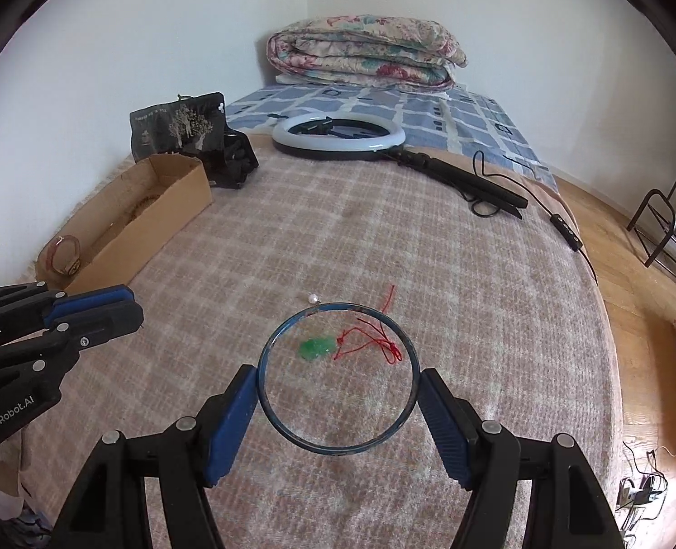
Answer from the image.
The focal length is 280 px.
[request] Less than 55 centimetres from the camera: is that where the spot at (430, 158) is? Yes or no?
[reply] Yes.
[request] What's the camera depth reading for the spot at (331, 171)?
[reply] About 40.3 centimetres.
[request] How much distance separates the camera from the spot at (321, 123)?
[reply] About 53.0 centimetres.
[request] Could you estimate how far the spot at (143, 354) is from the camera?
[reply] About 21.1 centimetres.
[request] From the camera, how far is the spot at (410, 196)?
[reply] About 36.3 centimetres.
